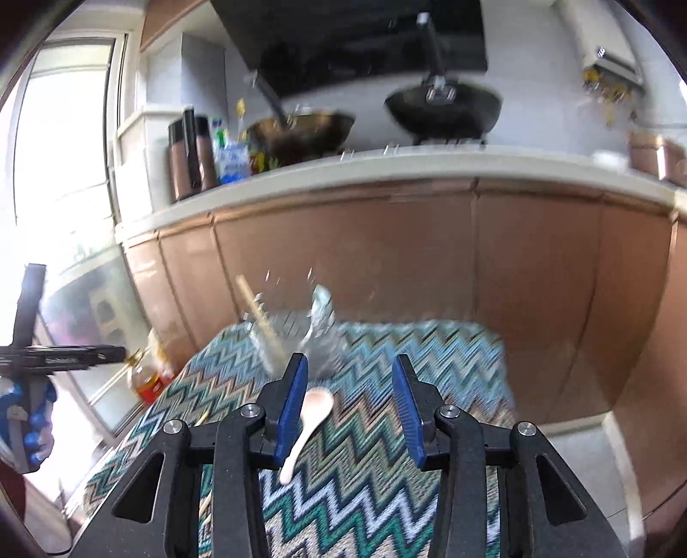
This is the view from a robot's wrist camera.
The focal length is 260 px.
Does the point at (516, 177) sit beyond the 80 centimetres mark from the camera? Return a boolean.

False

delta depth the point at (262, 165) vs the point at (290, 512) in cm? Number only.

65.7

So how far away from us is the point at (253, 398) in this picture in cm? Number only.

39.4

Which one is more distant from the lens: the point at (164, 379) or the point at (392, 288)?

point at (164, 379)

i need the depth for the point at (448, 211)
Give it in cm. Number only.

42.0

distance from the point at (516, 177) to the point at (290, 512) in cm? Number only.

58.1

